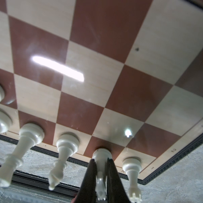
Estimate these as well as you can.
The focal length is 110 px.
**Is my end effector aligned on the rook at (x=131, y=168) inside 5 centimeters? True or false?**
True

